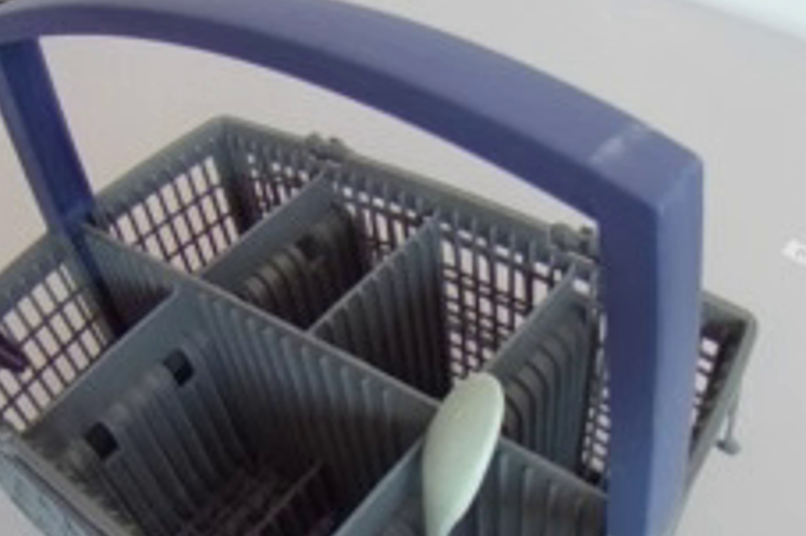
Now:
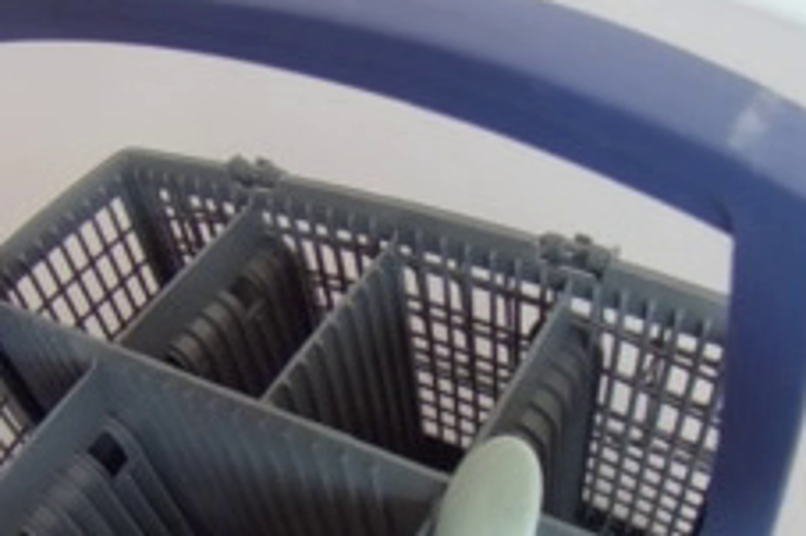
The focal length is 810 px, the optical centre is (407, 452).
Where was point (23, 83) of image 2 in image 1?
hidden
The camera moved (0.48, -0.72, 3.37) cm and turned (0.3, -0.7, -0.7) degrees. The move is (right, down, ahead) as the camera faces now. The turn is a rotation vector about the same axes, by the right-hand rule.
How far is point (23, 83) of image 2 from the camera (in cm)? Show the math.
Same point in image 1: hidden, so can't triangulate
Depth by eye ≈ 57.6 cm
